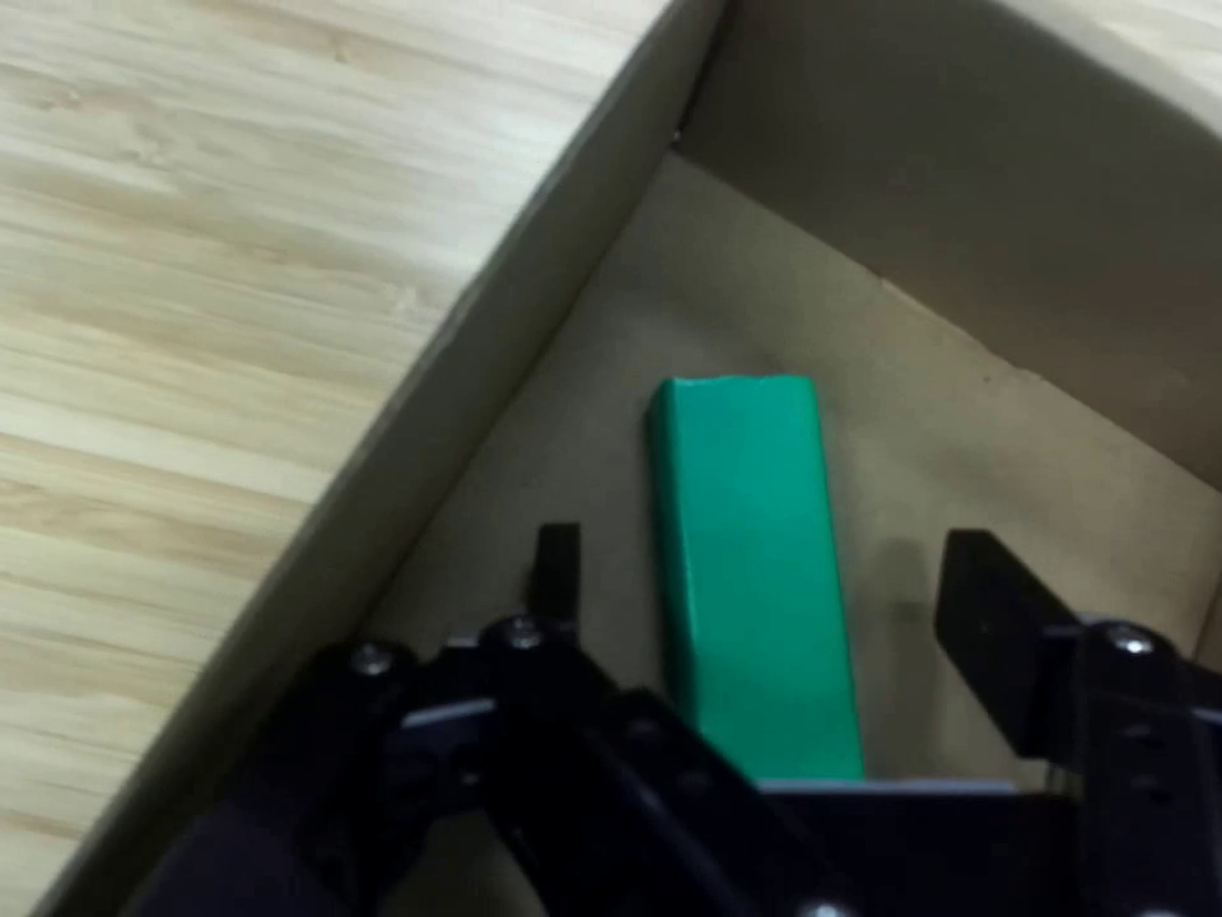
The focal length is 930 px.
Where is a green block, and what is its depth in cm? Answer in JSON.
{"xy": [761, 685], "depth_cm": 15.2}
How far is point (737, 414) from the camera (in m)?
0.161
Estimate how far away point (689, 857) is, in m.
0.078
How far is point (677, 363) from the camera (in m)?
0.178
